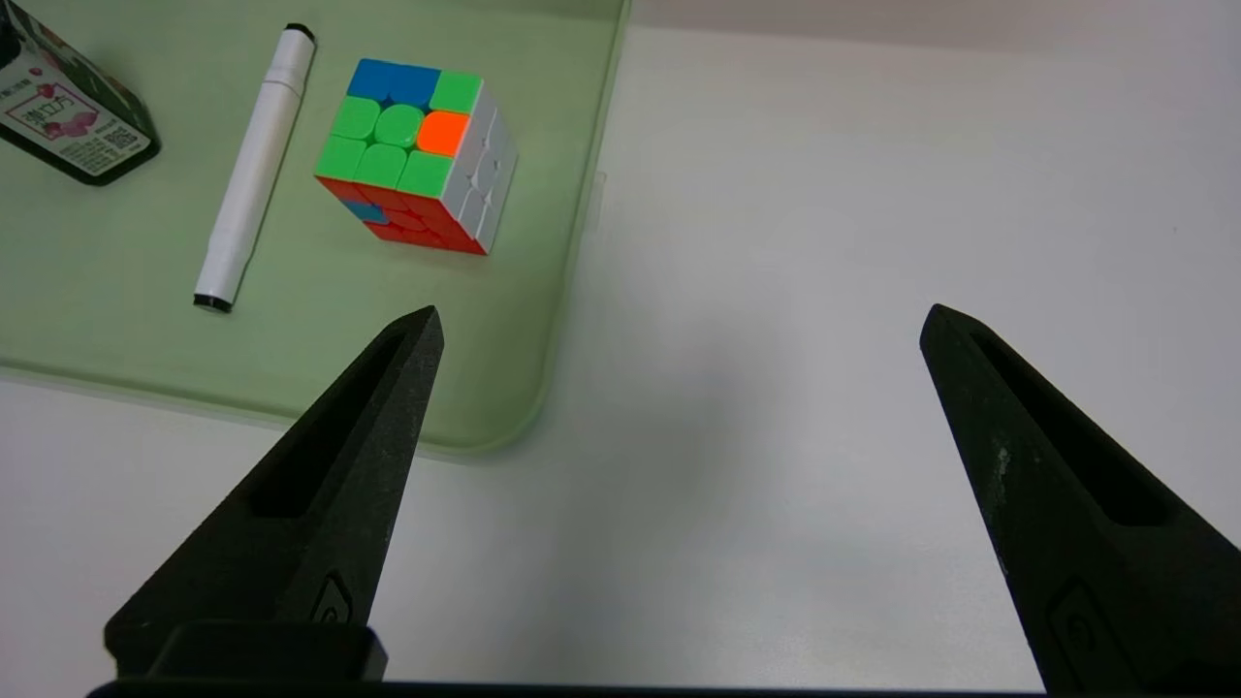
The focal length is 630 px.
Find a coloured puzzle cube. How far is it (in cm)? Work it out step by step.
Position in the image: (420, 151)
Endpoints: (332, 130), (509, 180)
Apparent size = sqrt((509 - 332)**2 + (180 - 130)**2) = 184 px
Actual size ~ 7.5 cm
Distance = focal length * actual size / apparent size = 630 * 7.5 / 184 = 25.7 cm
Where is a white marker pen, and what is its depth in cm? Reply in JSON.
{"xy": [230, 245], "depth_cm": 28.6}
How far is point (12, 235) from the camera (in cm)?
31.6
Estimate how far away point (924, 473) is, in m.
0.245
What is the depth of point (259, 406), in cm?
27.9
